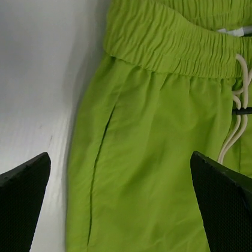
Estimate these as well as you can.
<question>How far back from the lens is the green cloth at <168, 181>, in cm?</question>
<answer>I'd say 25 cm.</answer>
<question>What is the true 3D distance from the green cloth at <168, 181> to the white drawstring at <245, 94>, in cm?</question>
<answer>Around 13 cm.</answer>
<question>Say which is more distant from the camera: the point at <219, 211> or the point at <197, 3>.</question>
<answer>The point at <197, 3> is more distant.</answer>
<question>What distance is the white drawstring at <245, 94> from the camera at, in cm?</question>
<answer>The white drawstring at <245, 94> sits about 27 cm away.</answer>
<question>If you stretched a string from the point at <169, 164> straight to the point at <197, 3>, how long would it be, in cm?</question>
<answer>Roughly 16 cm in a straight line.</answer>
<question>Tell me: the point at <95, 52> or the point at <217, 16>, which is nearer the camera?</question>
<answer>The point at <95, 52>.</answer>
